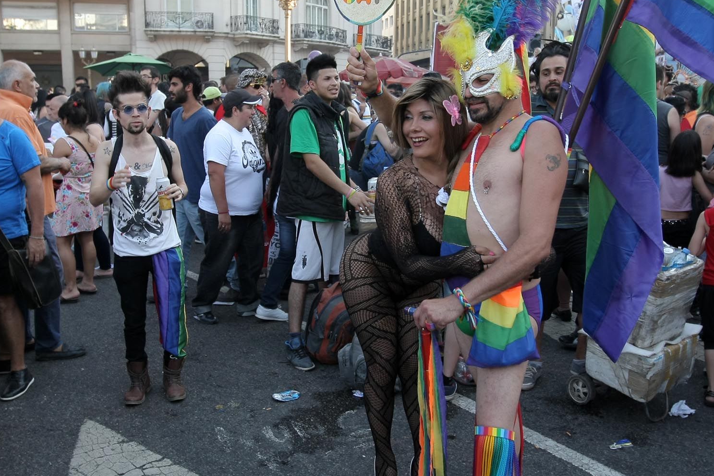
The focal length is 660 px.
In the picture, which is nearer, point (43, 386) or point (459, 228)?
point (459, 228)

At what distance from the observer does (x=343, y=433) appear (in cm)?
375

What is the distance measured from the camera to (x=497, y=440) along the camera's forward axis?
225 cm

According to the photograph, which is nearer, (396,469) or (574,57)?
(574,57)

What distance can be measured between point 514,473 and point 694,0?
1.69 metres

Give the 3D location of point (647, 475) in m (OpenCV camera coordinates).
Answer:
(1.47, 1.20, 3.31)

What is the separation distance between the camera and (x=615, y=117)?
245 centimetres

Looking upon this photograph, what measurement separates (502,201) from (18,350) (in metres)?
3.52

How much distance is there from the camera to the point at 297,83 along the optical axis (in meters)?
5.91

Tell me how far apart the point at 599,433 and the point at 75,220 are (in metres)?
5.17

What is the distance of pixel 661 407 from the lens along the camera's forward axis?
393cm

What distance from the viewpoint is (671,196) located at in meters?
5.16

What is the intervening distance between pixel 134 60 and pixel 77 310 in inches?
397

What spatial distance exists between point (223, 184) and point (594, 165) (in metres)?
3.47

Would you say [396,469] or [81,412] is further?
[81,412]

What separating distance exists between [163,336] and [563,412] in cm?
253

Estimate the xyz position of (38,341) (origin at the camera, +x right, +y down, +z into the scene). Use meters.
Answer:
(-2.36, 0.77, 4.95)

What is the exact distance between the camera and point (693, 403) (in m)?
4.21

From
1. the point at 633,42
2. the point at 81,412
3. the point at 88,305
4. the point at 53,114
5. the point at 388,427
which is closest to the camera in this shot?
the point at 633,42

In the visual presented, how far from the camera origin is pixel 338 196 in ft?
16.4

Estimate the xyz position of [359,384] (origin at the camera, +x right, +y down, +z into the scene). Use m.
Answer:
(0.02, 0.97, 4.36)

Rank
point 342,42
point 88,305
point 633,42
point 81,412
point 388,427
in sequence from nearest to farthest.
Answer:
point 633,42 < point 388,427 < point 81,412 < point 88,305 < point 342,42

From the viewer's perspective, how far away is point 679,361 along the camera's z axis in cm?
401
